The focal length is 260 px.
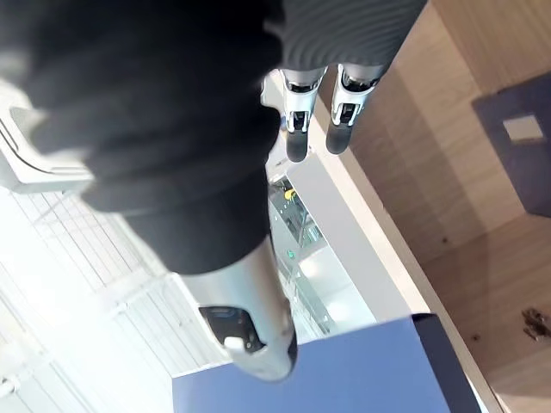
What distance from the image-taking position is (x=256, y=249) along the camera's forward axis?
0.256 feet

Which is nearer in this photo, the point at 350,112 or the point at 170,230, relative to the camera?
the point at 170,230

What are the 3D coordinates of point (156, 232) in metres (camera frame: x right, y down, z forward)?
(-0.028, 0.004, 0.066)

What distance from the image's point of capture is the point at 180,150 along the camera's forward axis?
5.3 cm

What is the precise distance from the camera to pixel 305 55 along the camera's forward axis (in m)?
0.08

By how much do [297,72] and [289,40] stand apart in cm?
4.4

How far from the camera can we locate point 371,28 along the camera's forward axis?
76 mm

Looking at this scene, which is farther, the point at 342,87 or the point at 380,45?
the point at 342,87

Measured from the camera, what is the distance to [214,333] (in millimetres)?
87

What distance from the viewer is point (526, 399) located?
0.31 metres

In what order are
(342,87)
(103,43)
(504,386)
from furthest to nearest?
(504,386) > (342,87) > (103,43)

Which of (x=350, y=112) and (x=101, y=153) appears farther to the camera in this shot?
(x=350, y=112)

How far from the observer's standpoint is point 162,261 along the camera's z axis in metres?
0.07

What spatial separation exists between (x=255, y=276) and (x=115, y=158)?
0.160 feet

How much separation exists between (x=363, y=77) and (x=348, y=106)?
0.104 feet

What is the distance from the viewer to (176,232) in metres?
0.07

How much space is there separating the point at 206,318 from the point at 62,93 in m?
0.07

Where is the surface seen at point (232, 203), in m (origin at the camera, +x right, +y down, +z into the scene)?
(-0.009, -0.003, 0.067)

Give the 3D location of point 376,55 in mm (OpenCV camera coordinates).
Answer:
(37, -55, 90)

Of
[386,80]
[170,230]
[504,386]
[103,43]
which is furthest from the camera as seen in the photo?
[386,80]

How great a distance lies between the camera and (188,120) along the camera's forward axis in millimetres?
50

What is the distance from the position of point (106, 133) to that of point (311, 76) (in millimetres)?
101

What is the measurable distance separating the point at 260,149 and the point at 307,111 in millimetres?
109
